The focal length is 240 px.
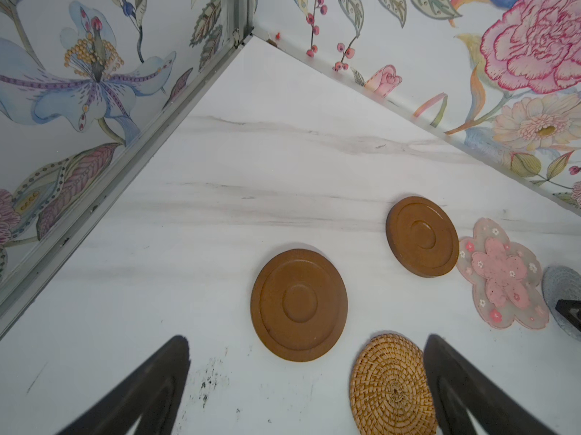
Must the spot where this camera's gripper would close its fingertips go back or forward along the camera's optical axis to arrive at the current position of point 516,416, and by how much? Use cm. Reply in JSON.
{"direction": "back", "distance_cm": 3.9}

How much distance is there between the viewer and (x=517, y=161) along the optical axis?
44.1 centimetres

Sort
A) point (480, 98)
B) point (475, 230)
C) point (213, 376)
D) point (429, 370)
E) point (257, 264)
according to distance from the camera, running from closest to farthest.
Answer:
point (429, 370) < point (213, 376) < point (257, 264) < point (475, 230) < point (480, 98)

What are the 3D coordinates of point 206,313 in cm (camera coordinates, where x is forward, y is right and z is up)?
(26.0, -8.5, -9.2)

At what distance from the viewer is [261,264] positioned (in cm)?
28.7

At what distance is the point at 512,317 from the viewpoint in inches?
12.61

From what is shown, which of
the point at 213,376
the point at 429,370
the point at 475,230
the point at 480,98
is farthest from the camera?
the point at 480,98

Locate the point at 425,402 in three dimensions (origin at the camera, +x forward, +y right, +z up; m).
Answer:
(0.263, 0.149, -0.189)

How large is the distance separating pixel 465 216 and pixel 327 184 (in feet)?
0.757

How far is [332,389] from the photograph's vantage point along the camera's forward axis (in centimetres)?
25.6

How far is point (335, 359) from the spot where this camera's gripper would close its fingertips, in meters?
0.202

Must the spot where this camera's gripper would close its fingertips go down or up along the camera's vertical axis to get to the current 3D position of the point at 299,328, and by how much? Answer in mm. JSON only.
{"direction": "down", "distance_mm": 63}

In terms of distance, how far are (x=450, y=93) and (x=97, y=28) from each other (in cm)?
49.3

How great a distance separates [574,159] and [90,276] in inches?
28.83

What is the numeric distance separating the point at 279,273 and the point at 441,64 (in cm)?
39.9

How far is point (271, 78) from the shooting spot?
1.278 ft

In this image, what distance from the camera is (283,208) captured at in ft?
1.036

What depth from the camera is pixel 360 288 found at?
29.8 cm

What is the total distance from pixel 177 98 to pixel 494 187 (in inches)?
21.83

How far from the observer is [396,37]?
37.3 centimetres

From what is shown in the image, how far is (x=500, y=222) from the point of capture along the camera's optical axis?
0.380m

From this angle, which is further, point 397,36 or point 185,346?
point 397,36

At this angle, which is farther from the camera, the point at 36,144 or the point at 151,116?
the point at 151,116

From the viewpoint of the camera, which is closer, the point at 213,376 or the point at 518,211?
the point at 213,376

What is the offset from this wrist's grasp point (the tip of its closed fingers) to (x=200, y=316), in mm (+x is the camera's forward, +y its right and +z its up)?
(163, -96, -45)

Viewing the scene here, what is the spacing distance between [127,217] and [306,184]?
0.210 meters

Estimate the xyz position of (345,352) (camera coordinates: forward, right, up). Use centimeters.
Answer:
(27.1, 6.1, -13.9)
